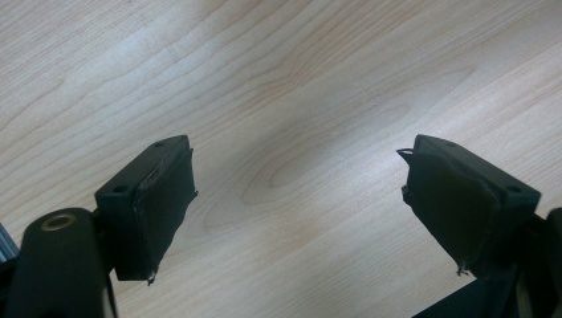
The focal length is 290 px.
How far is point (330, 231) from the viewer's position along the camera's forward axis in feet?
0.630

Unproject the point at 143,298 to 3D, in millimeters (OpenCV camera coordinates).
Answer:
(-93, 96, 195)

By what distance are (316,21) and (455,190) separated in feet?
0.469

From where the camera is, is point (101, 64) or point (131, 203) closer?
point (131, 203)

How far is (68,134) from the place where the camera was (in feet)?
0.617

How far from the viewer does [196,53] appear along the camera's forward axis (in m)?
0.185

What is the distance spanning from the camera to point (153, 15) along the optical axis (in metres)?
0.183

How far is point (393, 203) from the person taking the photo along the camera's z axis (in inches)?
7.52

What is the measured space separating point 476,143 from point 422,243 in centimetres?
7.5

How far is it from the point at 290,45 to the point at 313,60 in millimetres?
17

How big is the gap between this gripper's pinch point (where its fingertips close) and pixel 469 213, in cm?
5.5

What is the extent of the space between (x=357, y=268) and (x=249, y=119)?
0.123 metres

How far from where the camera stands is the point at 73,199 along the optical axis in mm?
191

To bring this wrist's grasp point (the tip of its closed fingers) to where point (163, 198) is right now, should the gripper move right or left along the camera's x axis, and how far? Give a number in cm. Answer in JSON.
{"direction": "left", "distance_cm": 4.5}

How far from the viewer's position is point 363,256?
19.3cm

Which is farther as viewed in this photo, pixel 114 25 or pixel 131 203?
pixel 114 25

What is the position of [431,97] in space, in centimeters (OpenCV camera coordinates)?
(9.9, -4.0, 18.7)

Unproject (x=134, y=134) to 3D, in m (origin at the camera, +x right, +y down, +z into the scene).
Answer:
(-0.095, -0.016, 0.188)

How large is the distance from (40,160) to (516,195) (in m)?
0.247

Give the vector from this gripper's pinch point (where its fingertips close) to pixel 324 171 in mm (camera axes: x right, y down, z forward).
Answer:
(19, 2, 77)

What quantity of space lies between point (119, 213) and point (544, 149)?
247 millimetres

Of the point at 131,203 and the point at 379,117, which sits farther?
the point at 379,117

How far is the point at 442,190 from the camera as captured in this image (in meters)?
0.088

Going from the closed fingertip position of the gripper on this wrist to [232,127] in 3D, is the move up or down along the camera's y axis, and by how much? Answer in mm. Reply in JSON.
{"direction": "up", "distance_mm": 27}

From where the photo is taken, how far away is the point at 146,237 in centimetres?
7.5
